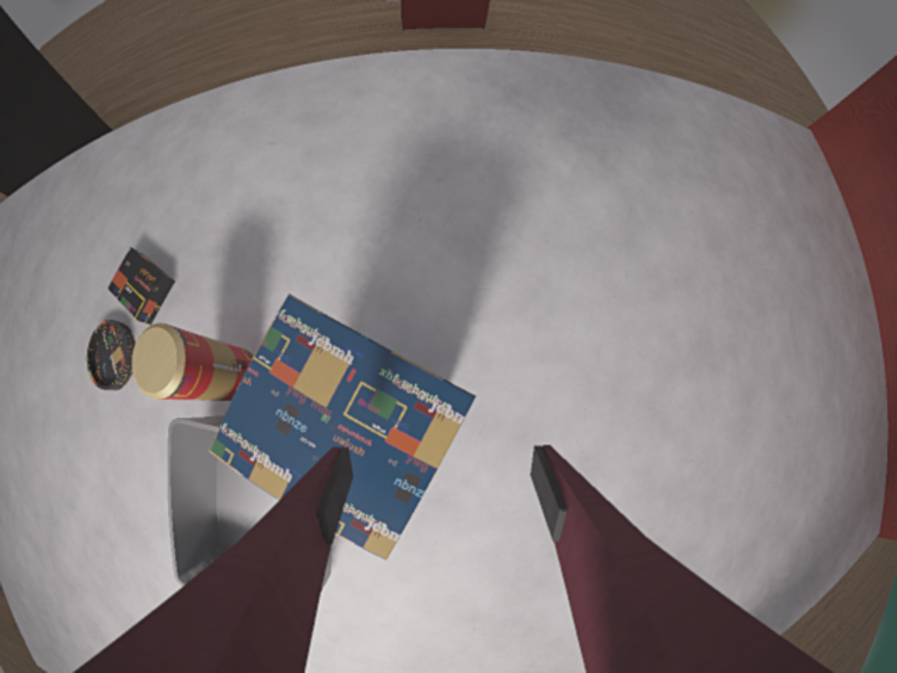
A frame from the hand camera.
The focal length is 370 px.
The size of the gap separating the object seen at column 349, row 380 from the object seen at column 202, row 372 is 77 millimeters.
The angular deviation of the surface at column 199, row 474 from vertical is 0°.
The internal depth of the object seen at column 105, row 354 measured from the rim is 13 millimeters.
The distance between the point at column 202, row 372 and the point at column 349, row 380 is 163 millimeters.
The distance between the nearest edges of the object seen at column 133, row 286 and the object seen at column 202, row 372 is 109 millimeters.
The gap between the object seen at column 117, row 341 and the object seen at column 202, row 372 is 123 millimeters.
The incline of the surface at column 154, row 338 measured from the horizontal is 0°.
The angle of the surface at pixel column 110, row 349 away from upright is 90°.
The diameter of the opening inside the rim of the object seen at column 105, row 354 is 74 millimeters.
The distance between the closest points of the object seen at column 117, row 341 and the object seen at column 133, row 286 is 22 millimeters.
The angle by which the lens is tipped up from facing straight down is 10°.
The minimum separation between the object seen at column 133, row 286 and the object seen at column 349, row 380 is 237 millimeters.
